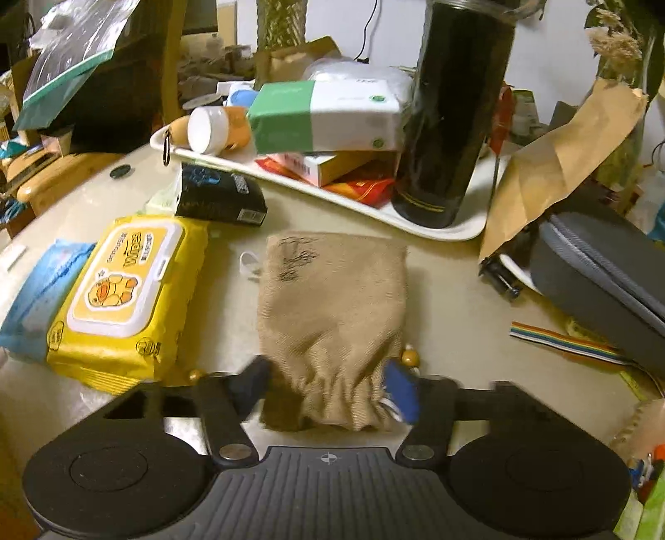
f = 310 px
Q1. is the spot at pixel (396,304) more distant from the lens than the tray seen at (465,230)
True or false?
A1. false

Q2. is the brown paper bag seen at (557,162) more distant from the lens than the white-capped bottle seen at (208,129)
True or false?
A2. false

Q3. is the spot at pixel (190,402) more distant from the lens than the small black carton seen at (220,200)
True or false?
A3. false

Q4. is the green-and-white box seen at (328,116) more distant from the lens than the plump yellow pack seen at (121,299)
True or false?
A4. true

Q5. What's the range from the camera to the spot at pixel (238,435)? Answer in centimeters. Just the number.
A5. 6.3

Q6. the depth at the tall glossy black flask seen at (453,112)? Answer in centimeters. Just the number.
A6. 18.8

